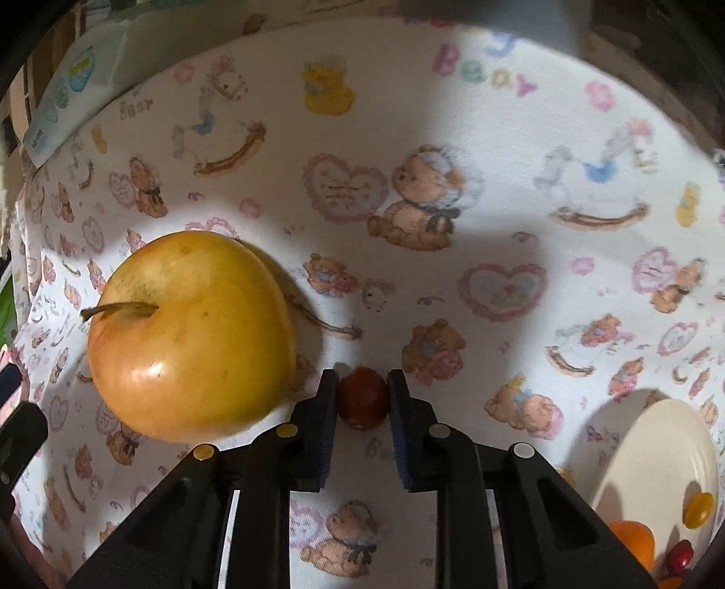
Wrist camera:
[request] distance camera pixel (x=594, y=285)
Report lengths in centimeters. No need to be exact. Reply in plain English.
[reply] The picture puts pixel (x=594, y=285) at a depth of 8 centimeters.
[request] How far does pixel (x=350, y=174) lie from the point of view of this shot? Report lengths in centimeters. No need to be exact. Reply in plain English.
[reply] By my estimate, pixel (x=350, y=174) is 8 centimeters from the camera.
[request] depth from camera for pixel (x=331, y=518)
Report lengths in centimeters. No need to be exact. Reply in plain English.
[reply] The depth of pixel (x=331, y=518) is 9 centimeters.
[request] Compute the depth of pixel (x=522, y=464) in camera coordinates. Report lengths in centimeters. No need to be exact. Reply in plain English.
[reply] The picture puts pixel (x=522, y=464) at a depth of 6 centimeters.
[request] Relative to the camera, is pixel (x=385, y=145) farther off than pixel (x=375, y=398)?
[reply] No.
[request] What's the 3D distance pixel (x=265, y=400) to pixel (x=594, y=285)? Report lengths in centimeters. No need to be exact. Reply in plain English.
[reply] The straight-line distance between pixel (x=265, y=400) and pixel (x=594, y=285) is 13 centimeters.
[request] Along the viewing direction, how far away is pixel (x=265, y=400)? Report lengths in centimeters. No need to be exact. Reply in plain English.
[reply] The picture puts pixel (x=265, y=400) at a depth of 9 centimeters.
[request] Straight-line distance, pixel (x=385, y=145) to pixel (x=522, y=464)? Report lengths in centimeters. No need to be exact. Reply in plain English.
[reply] The real-world distance between pixel (x=385, y=145) and pixel (x=522, y=464) is approximately 10 centimeters.
